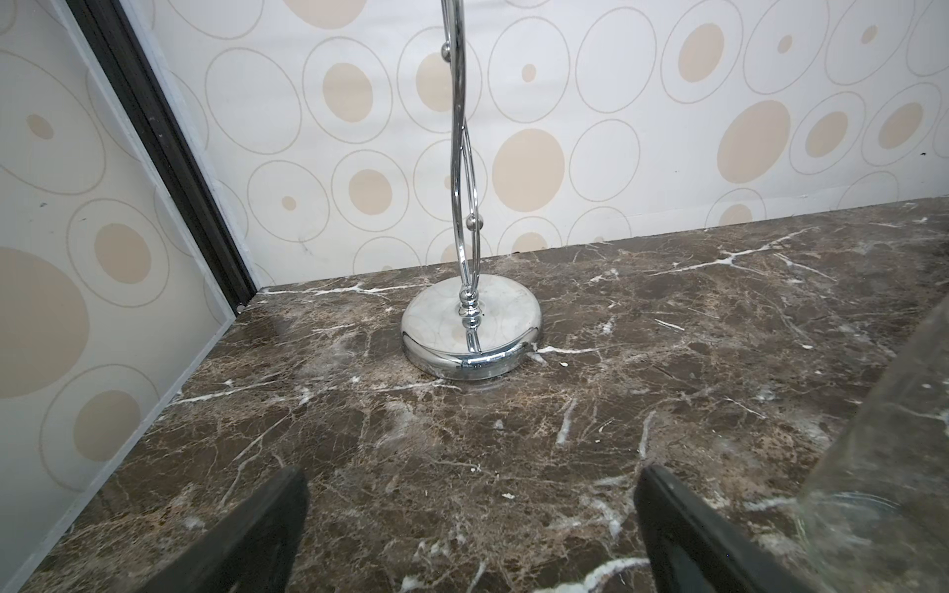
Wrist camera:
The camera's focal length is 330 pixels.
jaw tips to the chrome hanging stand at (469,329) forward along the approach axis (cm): 20
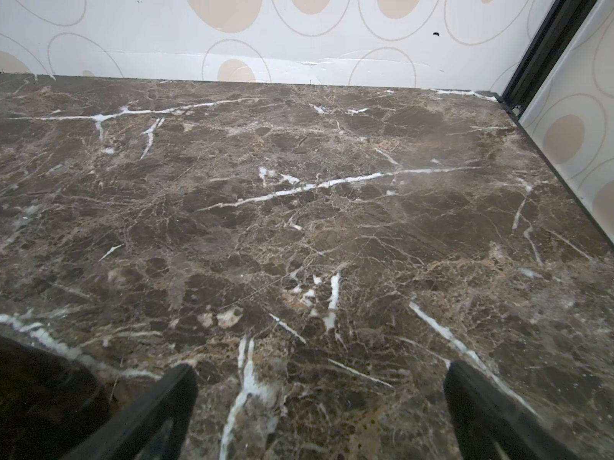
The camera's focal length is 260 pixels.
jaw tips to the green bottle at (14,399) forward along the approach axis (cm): 2
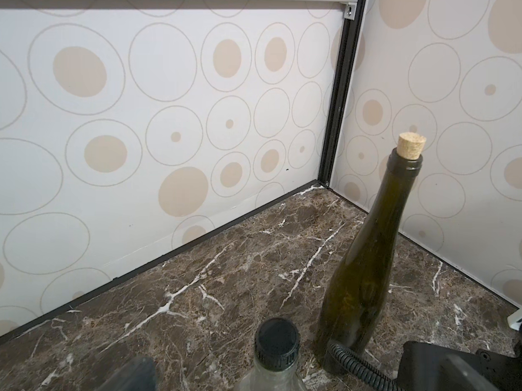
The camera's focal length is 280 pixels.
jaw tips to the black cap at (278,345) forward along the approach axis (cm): 6
